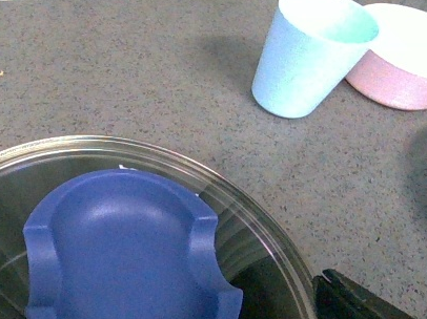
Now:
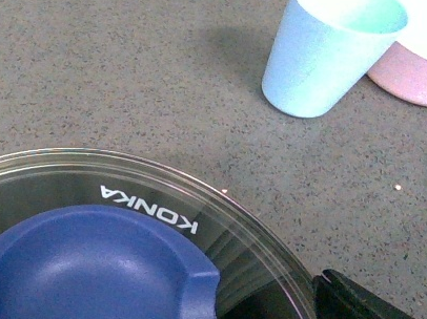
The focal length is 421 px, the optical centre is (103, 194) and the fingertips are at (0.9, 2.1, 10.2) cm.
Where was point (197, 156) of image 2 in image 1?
[194, 151]
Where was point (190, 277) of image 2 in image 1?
[196, 220]
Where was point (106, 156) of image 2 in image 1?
[119, 145]
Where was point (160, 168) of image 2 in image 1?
[166, 153]
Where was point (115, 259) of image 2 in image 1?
[138, 208]
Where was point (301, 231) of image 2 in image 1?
[286, 216]
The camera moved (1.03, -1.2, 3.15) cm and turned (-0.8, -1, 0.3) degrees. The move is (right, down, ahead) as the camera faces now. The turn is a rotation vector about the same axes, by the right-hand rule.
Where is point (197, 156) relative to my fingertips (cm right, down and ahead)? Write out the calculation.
In image 1: (194, 151)
Lens distortion: small
Without the rotation = (194, 151) rotated by (0.8, 1, -0.3) degrees = (202, 144)
Parallax in y = 144 - 156 = -12 px
Pixels from centre = 144 - 194 = -50 px
Depth = (focal length · move down - pixels from centre · move ahead) / parallax = (421 · (-1.2) - (-50) · 3.15) / (-12) = (-505.2 - (-157.5)) / (-12) = -347.7 / (-12) = 29.0 cm
Right of the camera = (x - centre x) · depth / focal length = (197 - 103) · 29.0 / 421 = 6.5 cm
Down from the camera = (y - centre y) · depth / focal length = (156 - 194) · 29.0 / 421 = -2.6 cm
From the fingertips = (right, down, depth) - fingertips = (6.5, -2.6, 29.0) - (0.9, 2.1, 10.2) = (5.6, -4.7, 18.8) cm
Would closing now pinch that exact spot? no
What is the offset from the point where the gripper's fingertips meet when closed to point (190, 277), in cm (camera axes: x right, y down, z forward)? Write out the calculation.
In image 1: (196, 220)
Lens distortion: small
Without the rotation = (196, 220) rotated by (0.8, 1, -0.3) degrees = (204, 214)
Parallax in y = 214 - 277 = -63 px
Pixels from centre = 214 - 194 = 20 px
Depth = (focal length · move down - pixels from centre · move ahead) / parallax = (421 · (-1.2) - 20 · 3.15) / (-63) = (-505.2 - 63) / (-63) = -568.2 / (-63) = 9.0 cm
Right of the camera = (x - centre x) · depth / focal length = (190 - 103) · 9.0 / 421 = 1.9 cm
Down from the camera = (y - centre y) · depth / focal length = (277 - 194) · 9.0 / 421 = 1.8 cm
From the fingertips = (right, down, depth) - fingertips = (1.9, 1.8, 9.0) - (0.9, 2.1, 10.2) = (1.0, -0.3, -1.2) cm
Would closing now pinch that exact spot? yes
